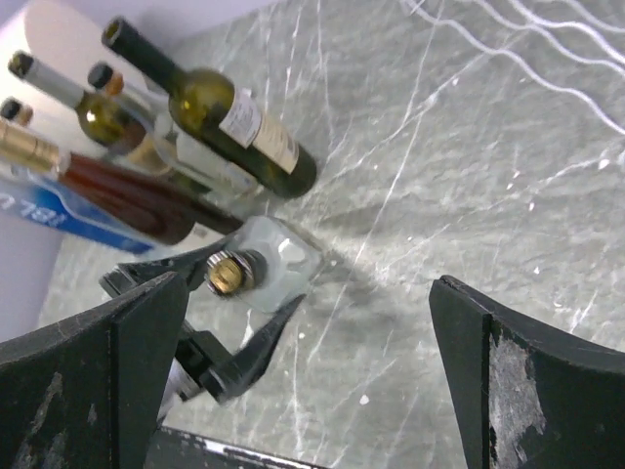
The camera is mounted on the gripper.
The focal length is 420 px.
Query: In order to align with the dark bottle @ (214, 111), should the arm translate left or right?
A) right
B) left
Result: B
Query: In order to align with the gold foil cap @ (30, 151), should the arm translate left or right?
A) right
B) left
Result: B
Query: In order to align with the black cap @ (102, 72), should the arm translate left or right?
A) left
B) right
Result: A
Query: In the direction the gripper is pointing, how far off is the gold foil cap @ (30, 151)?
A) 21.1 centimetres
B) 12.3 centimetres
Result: A
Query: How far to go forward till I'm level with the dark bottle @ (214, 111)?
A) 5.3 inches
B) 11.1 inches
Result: B
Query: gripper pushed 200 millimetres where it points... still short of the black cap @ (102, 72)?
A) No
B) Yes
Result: B
